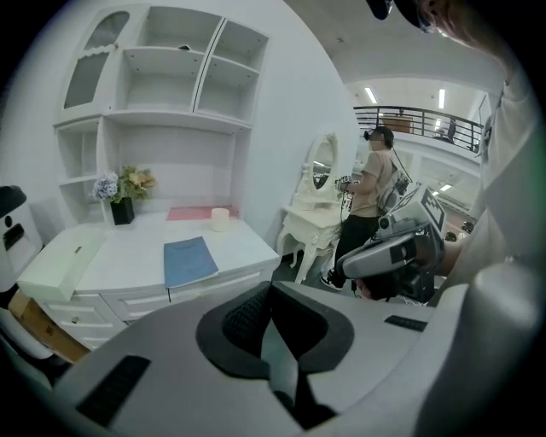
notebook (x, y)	(x=188, y=259)
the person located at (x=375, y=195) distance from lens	0.918 m
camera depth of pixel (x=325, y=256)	1.426 m
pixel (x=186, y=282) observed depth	0.284 m
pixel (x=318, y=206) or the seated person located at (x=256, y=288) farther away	not in view
